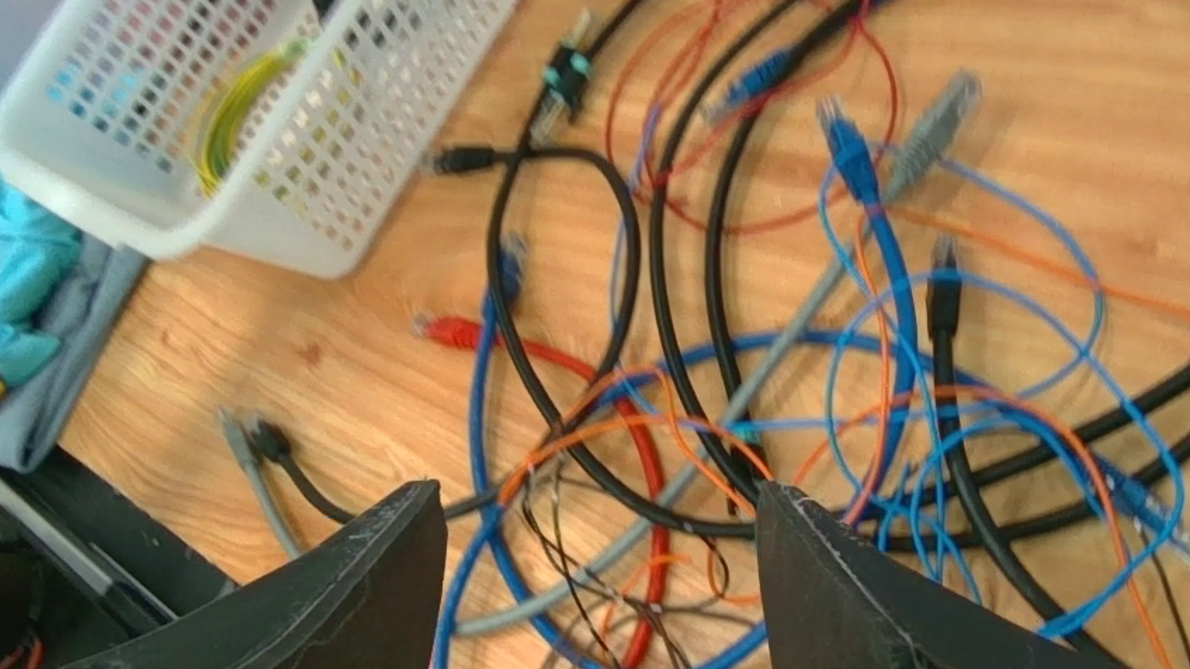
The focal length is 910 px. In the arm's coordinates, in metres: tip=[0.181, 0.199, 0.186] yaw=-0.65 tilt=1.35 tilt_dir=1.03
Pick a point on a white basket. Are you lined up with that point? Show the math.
White basket: pixel (325, 132)
Spot straight below the gripper: (851, 665)
Error right in the image ≈ -0.185 m
Error up in the image ≈ 0.231 m
Image right, in the arm's axes = (cos(yaw), sin(yaw)) = (cos(-0.65), sin(-0.65)) = (0.796, -0.605)
Image up, in the arm's axes = (-sin(yaw), cos(yaw)) = (0.605, 0.796)
Move = error right · image right + error up · image up = -0.185 · (0.796, -0.605) + 0.231 · (0.605, 0.796) = (-0.008, 0.296) m
Goal = tip + move = (0.181, 0.199) + (-0.008, 0.296) = (0.173, 0.495) m
Distance to move = √((-0.008)² + 0.296²) = 0.296 m
Lined up (within 0.02 m)? 0.296 ≥ 0.02, so no
